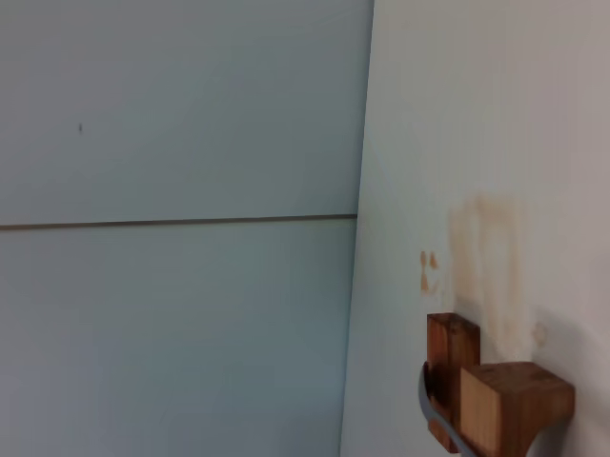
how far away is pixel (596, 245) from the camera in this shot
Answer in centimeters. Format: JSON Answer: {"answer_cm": 19.1}
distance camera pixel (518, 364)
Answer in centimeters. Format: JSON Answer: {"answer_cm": 22.7}
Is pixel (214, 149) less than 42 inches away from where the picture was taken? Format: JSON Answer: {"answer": true}
